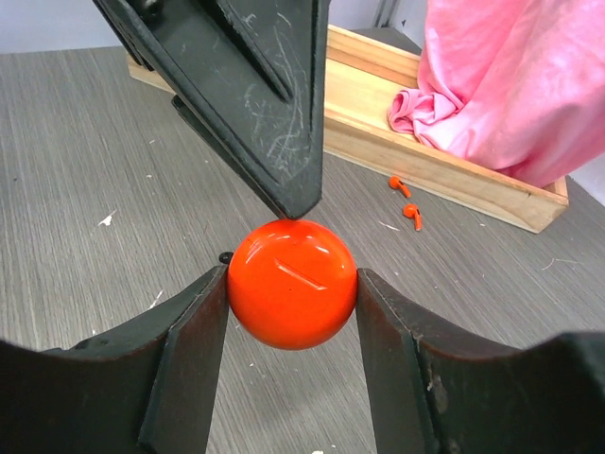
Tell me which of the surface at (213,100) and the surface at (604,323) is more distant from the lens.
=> surface at (604,323)
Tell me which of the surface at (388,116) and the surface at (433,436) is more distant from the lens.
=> surface at (388,116)
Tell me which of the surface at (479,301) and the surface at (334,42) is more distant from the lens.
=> surface at (334,42)
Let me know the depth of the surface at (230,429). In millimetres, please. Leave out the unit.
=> 267
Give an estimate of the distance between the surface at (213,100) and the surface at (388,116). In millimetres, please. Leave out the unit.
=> 474
